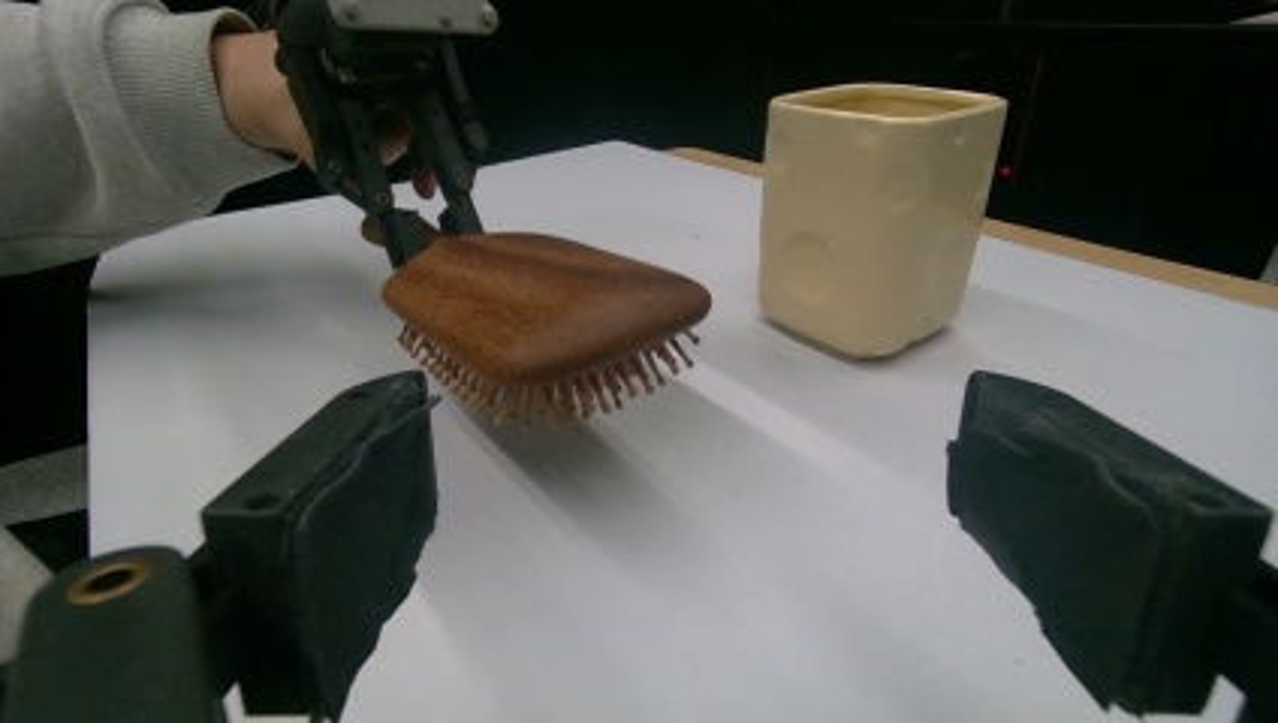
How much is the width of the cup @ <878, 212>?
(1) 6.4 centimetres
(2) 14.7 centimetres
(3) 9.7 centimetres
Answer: 3
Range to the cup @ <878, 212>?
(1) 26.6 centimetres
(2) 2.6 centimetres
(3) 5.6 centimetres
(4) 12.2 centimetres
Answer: 1
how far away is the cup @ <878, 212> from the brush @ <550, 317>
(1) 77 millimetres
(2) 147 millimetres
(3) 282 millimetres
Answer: 2
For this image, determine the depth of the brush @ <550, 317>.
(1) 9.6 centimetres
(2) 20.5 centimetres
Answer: 2
